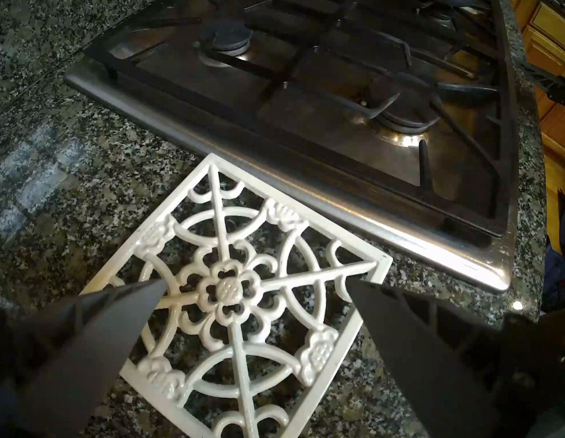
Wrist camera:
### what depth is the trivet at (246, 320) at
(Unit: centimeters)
About 18.4 centimeters.

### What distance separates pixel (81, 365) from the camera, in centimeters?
About 6.2 centimeters.

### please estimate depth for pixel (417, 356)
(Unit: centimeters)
About 7.8 centimeters.

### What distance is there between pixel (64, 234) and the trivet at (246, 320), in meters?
About 0.174 meters.

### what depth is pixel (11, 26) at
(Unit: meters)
About 0.215 meters.

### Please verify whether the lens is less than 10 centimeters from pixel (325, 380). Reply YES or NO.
NO.

